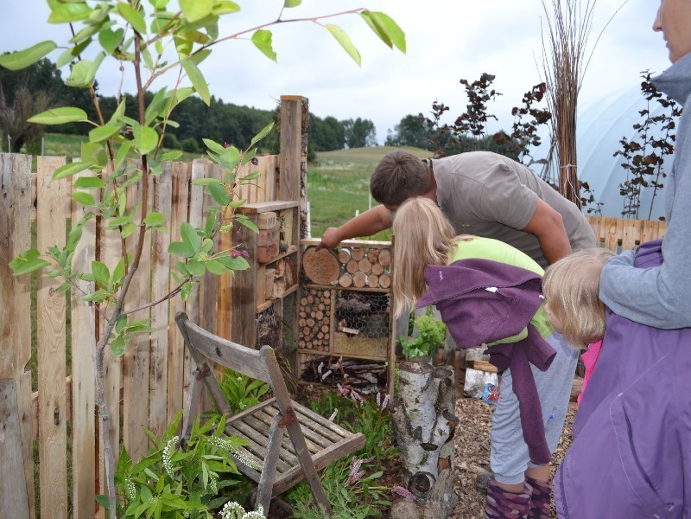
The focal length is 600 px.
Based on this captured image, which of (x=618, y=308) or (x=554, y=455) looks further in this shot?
(x=554, y=455)

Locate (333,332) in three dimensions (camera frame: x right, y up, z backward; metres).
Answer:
(-0.09, -0.55, -4.54)

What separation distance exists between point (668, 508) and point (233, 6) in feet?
4.67

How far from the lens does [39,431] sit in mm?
2410

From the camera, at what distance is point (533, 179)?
316 centimetres

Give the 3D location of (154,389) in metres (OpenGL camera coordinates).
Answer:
(-0.97, -0.66, -3.05)

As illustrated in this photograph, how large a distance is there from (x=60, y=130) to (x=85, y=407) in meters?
31.8

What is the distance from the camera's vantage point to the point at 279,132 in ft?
14.3

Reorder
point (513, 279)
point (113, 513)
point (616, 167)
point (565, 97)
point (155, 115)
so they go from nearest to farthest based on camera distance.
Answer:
1. point (155, 115)
2. point (113, 513)
3. point (513, 279)
4. point (565, 97)
5. point (616, 167)

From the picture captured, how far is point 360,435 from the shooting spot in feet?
10.1

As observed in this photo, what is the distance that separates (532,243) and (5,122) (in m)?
16.1

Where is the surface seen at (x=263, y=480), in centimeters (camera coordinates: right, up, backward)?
(-35, -95, -258)

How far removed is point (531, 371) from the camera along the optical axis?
2.51 m

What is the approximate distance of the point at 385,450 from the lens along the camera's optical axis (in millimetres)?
3723

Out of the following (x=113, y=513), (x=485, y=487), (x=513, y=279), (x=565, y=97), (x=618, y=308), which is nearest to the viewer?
(x=618, y=308)

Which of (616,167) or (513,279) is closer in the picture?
(513,279)

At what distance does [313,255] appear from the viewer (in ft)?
14.6

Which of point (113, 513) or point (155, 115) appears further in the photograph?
point (113, 513)

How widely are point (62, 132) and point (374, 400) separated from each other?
3203 centimetres

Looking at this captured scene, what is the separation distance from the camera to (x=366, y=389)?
4.62 metres

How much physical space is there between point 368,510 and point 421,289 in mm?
1306

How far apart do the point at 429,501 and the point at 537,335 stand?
1.35 m

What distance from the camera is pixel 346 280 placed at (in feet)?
14.6
